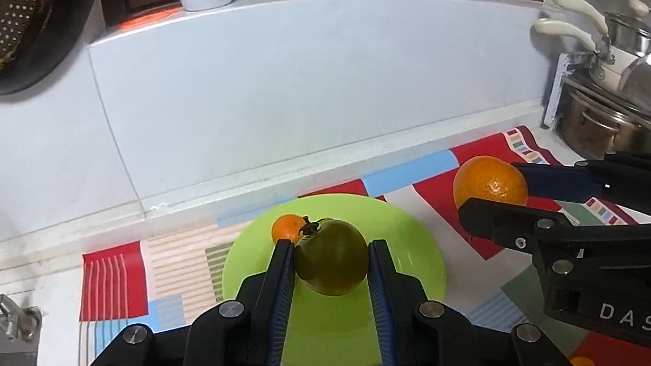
**Question:** Determine whether the dark green tomato or the green plate is closer to the camera.
**Answer:** the dark green tomato

**Question:** How broad is the dark green tomato?
**Answer:** 1.0 in

**Question:** What is the direct line distance between the dark green tomato @ (331, 257) and the green plate @ (419, 262)?
**Answer:** 9.1 in

